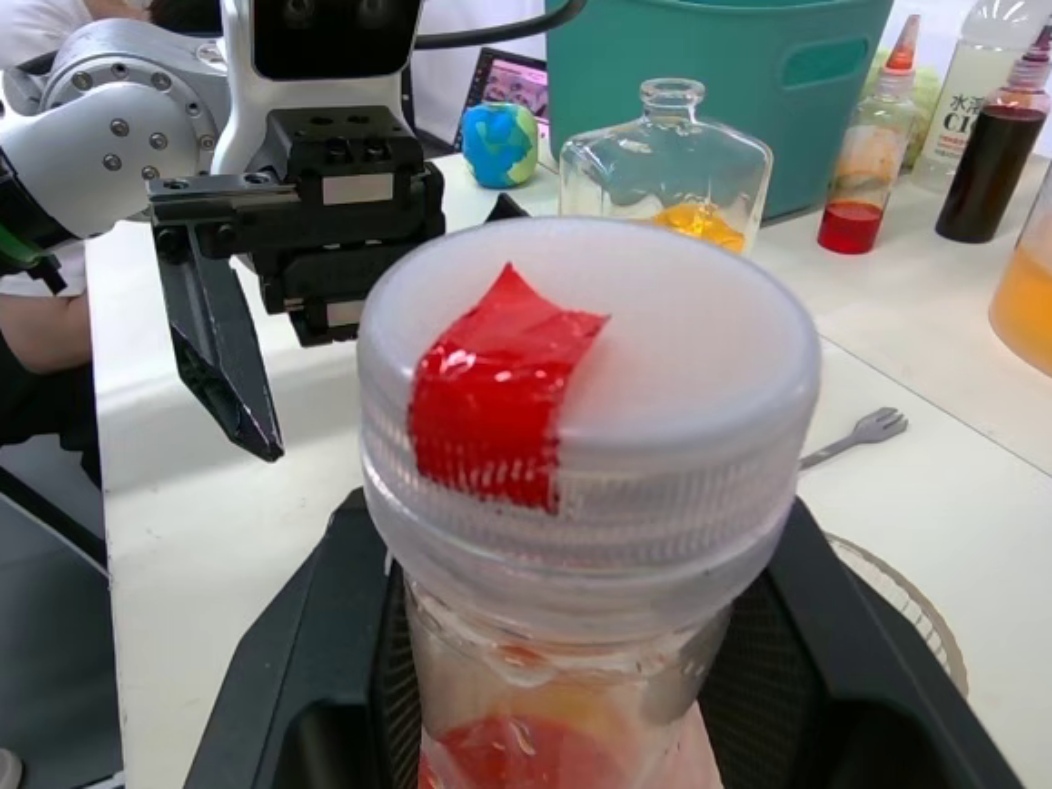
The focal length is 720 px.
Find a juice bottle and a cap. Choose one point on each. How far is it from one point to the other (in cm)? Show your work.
Juice bottle: pixel (535, 526), depth ≈ 5.4 cm
Cap: pixel (660, 546), depth ≈ 5.5 cm
Offset in the image plane ≈ 1.0 cm
Depth offset = 5.5 - 5.4 = 0.1 cm
Straight-line distance = sqrt(offset in the image plane^2 + depth offset^2) = sqrt(1.0^2 + 0.1^2) = 1.0 cm
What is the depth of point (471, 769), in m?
0.078
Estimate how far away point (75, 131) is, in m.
0.230
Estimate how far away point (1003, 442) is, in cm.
34.1
